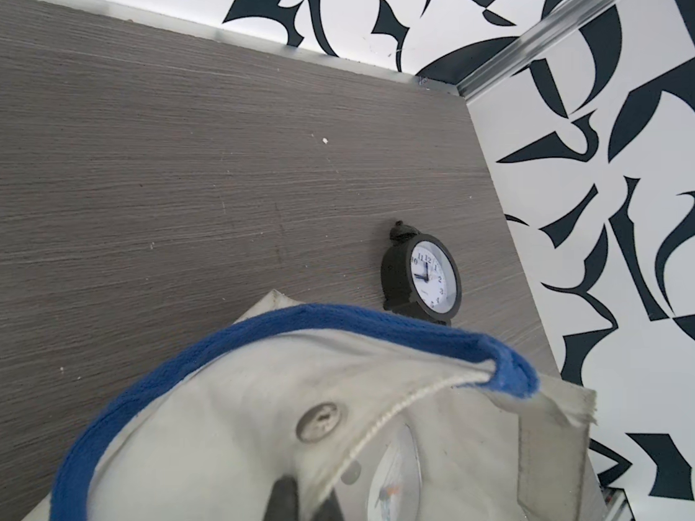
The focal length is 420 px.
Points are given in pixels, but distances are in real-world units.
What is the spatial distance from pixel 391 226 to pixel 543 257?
0.391 meters

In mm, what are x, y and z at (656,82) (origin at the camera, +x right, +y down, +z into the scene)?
(446, -245, 685)

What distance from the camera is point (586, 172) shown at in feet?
2.487

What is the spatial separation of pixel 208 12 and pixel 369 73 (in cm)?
27.8

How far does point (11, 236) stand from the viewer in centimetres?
26.9

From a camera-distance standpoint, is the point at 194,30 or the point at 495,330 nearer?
the point at 194,30

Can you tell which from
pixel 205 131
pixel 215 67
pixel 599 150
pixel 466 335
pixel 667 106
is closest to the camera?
pixel 466 335

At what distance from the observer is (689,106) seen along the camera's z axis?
26.15 inches

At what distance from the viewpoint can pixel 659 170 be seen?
69.4cm

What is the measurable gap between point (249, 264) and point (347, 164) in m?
0.210

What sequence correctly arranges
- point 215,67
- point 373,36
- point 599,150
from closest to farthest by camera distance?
point 215,67, point 373,36, point 599,150

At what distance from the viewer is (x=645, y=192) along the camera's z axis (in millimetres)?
708

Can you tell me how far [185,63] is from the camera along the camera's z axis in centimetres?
41.8

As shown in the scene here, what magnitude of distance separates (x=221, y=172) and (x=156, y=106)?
8.2cm

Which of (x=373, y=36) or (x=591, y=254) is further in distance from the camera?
(x=591, y=254)

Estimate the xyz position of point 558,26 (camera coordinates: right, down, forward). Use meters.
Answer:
(0.338, -0.361, 0.750)

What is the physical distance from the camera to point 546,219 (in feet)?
2.651

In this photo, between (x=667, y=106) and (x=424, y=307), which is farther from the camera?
(x=667, y=106)

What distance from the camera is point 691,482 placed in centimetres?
70.2

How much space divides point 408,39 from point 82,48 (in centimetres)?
47.0

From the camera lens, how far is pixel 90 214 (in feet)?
1.016

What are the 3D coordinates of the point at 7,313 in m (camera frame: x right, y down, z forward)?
(-0.232, 0.034, 0.255)

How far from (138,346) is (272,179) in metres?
0.220
